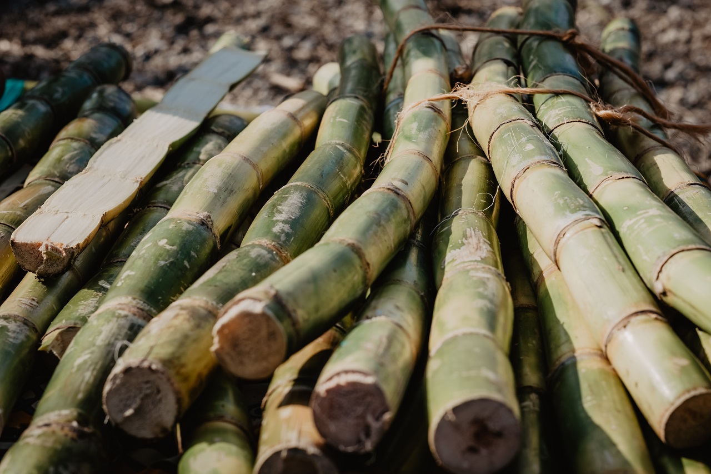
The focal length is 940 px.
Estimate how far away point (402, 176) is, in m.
0.588
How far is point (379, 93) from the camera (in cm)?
78.6
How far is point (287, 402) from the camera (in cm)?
50.7
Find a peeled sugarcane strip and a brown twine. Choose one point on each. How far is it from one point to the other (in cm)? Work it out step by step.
Peeled sugarcane strip: pixel (125, 165), depth ~ 66.3 cm
Brown twine: pixel (596, 108), depth ~ 67.5 cm
Difference across the image ~ 33.8 cm
Depth difference = 67.5 - 66.3 = 1.2 cm
Total distance = sqrt(difference across the image**2 + depth difference**2) = sqrt(33.8**2 + 1.2**2) = 33.8 cm
